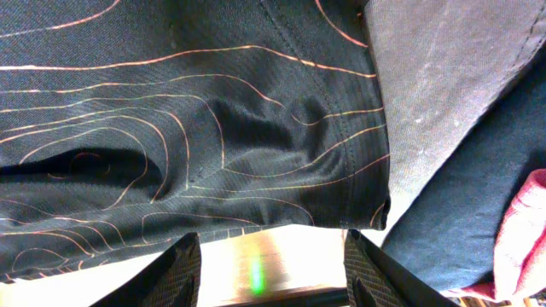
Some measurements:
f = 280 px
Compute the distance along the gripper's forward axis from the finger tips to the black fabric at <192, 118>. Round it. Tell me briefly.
The black fabric at <192, 118>: 4 centimeters.
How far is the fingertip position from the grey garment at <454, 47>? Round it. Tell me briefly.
Distance is 9 centimeters.
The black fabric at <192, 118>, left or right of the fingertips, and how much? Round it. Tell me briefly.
From here, 3 centimeters to the left.
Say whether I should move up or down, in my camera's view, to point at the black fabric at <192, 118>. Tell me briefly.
In the picture, up.
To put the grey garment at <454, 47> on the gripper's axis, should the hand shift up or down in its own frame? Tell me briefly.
It's up.
